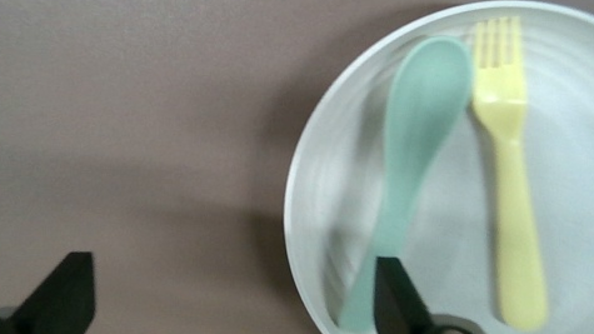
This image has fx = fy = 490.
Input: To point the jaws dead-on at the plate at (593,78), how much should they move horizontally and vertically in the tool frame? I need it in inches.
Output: right by 6.8 inches / up by 2.6 inches
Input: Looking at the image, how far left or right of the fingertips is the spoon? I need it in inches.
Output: right by 3.5 inches
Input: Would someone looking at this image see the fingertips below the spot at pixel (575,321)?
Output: no
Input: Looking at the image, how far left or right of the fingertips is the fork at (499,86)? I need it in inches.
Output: right by 4.9 inches
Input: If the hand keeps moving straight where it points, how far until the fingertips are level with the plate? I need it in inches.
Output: roughly 3.2 inches
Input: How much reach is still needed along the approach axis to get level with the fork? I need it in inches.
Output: roughly 3.0 inches
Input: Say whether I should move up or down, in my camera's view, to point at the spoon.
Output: up
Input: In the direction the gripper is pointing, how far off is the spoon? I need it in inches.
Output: roughly 2.8 inches
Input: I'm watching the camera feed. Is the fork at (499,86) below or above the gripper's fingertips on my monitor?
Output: above
